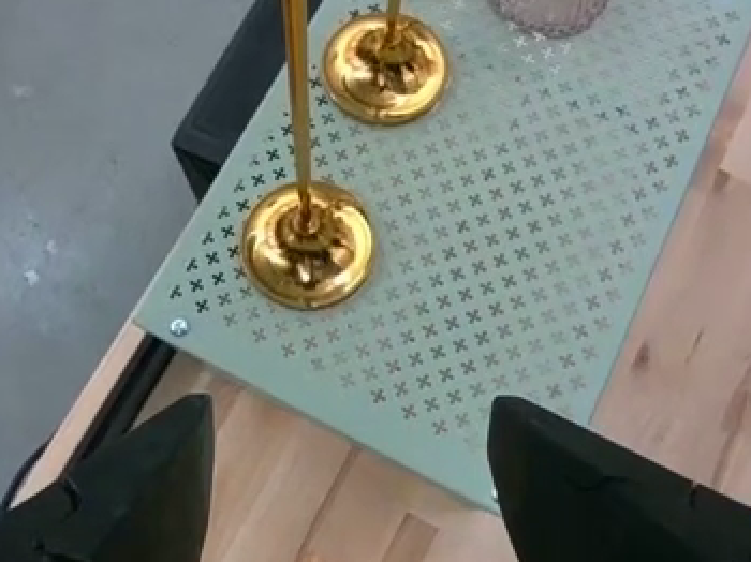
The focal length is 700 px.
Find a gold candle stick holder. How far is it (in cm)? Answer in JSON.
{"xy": [383, 56], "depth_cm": 36.2}
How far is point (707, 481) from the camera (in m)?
0.440
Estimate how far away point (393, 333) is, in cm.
33.9
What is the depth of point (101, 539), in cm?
6.2
